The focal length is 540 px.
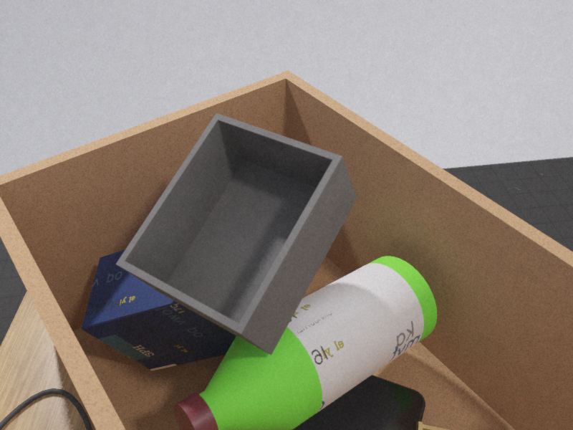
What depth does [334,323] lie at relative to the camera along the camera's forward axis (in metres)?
0.34

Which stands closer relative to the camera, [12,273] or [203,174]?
[203,174]

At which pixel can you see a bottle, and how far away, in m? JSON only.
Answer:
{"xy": [317, 352], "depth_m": 0.330}

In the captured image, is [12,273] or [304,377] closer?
[304,377]

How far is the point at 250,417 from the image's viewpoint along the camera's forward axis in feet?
1.04

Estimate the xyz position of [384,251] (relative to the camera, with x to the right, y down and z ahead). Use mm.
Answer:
(81, 31, 447)

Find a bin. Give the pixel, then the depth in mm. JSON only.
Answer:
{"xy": [243, 228], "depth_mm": 355}

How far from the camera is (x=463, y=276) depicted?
380 millimetres

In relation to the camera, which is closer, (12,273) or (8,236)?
(8,236)

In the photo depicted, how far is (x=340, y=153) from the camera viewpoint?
17.32 inches

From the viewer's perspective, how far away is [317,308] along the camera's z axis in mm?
353

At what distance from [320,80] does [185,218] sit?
2.18m

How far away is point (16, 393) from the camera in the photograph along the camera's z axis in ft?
1.42

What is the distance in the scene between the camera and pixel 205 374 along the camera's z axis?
440 mm

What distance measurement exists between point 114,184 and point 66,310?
124 mm

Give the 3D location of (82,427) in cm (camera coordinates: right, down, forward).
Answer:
(-15.5, 16.2, 41.1)

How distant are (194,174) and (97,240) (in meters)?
0.14

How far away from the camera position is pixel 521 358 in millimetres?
366

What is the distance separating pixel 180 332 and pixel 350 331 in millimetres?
127
